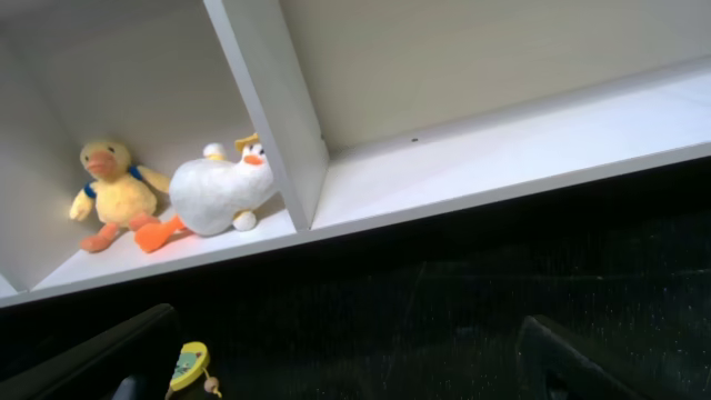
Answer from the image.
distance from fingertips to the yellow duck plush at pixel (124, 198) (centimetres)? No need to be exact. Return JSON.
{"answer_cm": 43}

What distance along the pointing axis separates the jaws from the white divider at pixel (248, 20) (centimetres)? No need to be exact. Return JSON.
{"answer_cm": 24}

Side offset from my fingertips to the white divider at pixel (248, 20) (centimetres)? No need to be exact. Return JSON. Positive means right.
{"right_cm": -9}

